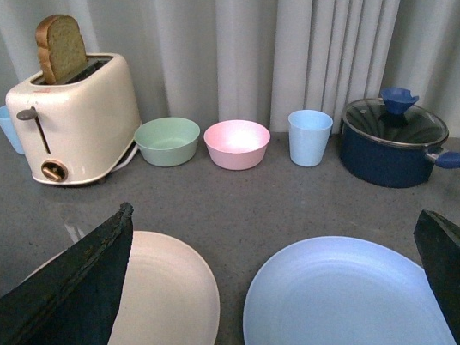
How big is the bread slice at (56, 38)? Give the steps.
Real size ≈ 9.0 cm
Endpoints: (49, 16), (69, 75)
Size in the image = sqrt((69 - 49)^2 + (75 - 16)^2) = 62 px
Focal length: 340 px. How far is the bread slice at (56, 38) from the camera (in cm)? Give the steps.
Depth = focal length * real size / size in the image = 340 * 9.0 / 62 = 49.4 cm
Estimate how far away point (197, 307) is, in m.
0.357
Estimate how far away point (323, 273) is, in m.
0.405
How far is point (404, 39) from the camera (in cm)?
63.4
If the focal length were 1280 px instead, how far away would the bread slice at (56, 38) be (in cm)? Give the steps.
Depth = focal length * real size / size in the image = 1280 * 9.0 / 62 = 185.8 cm
